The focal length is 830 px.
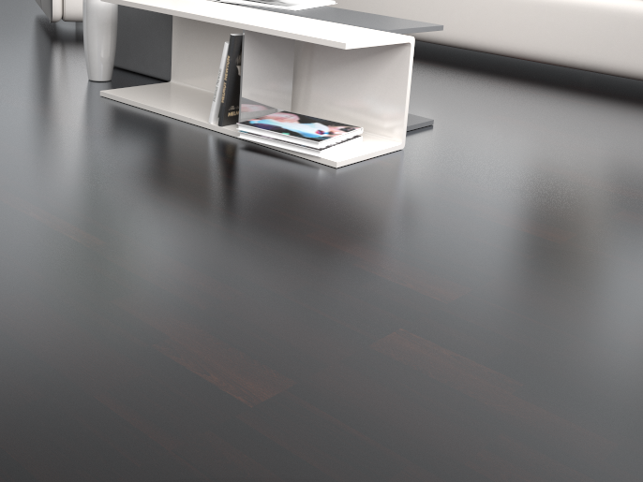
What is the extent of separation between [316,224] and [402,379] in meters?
0.58

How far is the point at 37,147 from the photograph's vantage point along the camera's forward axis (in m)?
2.05

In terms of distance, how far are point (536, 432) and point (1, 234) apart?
3.29 feet

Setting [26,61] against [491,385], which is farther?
[26,61]

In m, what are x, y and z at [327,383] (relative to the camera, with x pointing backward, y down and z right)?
(-1.14, 0.19, 0.01)

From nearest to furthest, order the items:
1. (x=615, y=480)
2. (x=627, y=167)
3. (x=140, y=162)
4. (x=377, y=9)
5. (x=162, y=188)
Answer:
(x=615, y=480) < (x=162, y=188) < (x=140, y=162) < (x=627, y=167) < (x=377, y=9)

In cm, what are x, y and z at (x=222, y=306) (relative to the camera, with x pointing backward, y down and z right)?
(-133, 10, -15)

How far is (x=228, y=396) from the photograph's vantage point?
1.10 m

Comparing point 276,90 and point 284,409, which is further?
point 276,90

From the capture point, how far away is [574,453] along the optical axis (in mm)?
1023

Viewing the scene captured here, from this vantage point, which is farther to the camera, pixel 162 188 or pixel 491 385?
pixel 162 188

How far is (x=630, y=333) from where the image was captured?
4.32 ft

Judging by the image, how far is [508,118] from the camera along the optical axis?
272 centimetres

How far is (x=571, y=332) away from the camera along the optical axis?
1.31 m

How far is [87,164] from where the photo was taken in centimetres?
195

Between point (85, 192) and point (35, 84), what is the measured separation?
110 cm

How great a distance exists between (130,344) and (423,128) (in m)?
1.50

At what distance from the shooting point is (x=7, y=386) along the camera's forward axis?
1094mm

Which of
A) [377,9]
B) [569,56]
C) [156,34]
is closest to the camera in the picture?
[156,34]

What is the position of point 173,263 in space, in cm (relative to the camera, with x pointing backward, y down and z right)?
(-146, 4, -25)

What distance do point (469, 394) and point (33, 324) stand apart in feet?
2.05

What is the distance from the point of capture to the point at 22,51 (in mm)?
3230

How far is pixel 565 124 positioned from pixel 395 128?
764 mm
